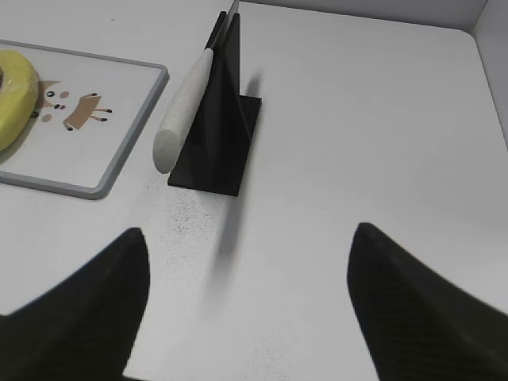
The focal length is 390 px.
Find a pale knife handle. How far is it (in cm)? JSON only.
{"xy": [171, 134], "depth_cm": 26.8}
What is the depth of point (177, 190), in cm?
41.9
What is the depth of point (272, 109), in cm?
50.0
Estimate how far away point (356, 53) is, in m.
0.577
